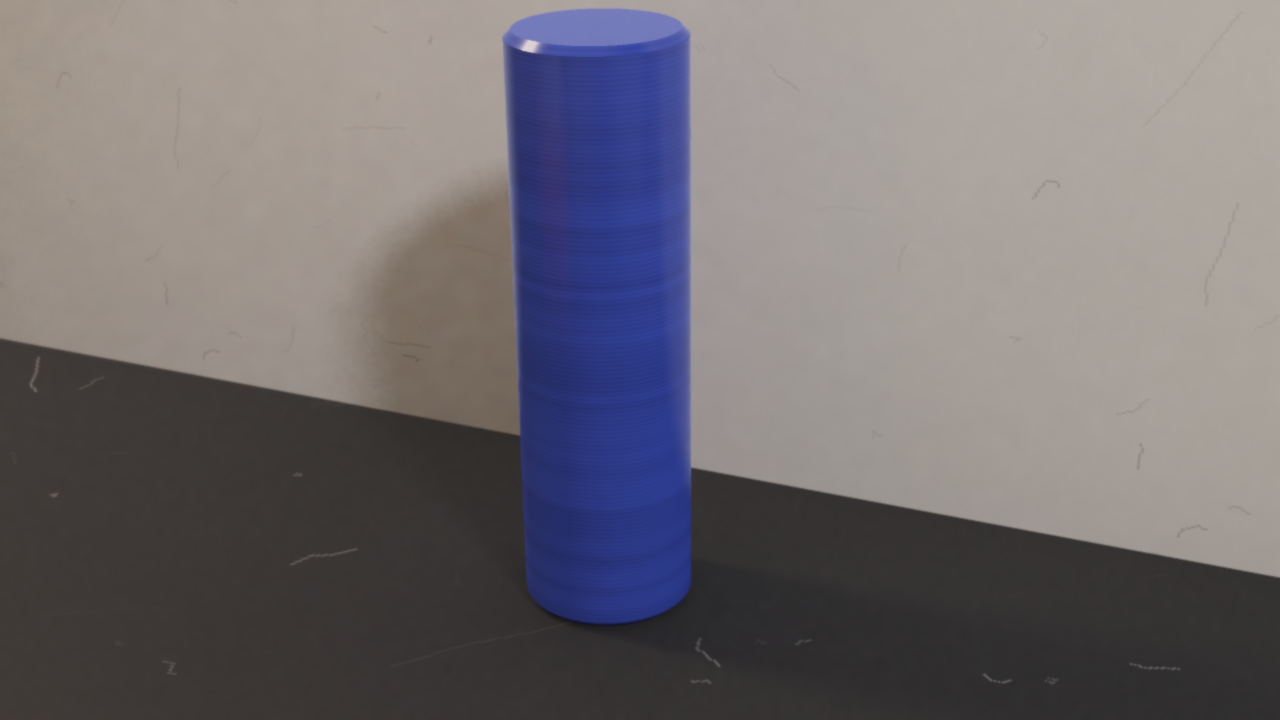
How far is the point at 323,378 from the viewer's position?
0.331 metres

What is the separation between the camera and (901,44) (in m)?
0.259

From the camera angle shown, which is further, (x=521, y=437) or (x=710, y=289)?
(x=710, y=289)

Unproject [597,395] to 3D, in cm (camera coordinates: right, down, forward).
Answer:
(-0.6, 0.5, 24.0)

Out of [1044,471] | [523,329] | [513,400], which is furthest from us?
[513,400]

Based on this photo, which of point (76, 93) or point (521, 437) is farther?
point (76, 93)

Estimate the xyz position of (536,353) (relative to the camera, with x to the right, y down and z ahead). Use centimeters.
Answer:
(-1.5, -0.1, 24.1)

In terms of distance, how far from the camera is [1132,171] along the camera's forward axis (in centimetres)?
25.2

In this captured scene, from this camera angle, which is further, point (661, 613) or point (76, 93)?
point (76, 93)

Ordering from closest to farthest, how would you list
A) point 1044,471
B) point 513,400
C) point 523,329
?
point 523,329 → point 1044,471 → point 513,400

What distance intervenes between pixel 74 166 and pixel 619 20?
14.9 centimetres

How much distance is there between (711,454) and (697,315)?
0.086ft

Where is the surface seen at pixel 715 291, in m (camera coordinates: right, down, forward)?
(0.013, -0.012, 0.288)

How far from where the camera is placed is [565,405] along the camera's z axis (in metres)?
0.241

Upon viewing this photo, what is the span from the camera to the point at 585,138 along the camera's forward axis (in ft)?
0.737

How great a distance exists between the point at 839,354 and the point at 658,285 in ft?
0.187

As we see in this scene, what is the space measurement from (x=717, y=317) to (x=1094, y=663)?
0.281 ft

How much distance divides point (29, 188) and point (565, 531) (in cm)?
15.8

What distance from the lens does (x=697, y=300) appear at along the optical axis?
29.0cm

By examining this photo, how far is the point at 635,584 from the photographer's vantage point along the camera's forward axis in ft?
0.829

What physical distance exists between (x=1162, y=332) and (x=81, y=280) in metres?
0.213

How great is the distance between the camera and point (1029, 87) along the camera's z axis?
25.4 centimetres

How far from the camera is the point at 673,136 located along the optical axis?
0.754 ft
